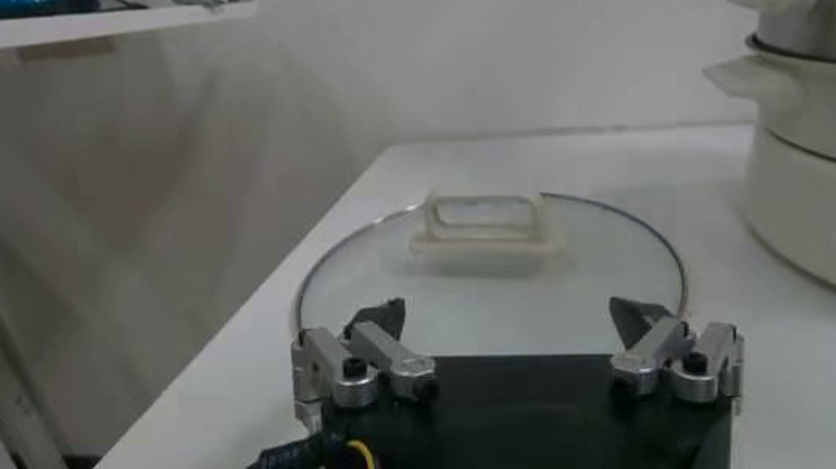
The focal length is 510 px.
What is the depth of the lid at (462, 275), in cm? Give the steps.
True span ≈ 28.8 cm
Edges: (307, 278), (683, 272)
Span in the image = sqrt((683 - 307)^2 + (278 - 272)^2) = 376 px
Distance from the camera = focal length * true span / span in the image = 510 * 28.8 / 376 = 39.1 cm
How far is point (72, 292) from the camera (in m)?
0.919
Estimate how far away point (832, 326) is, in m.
0.303
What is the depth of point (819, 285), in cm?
34.0
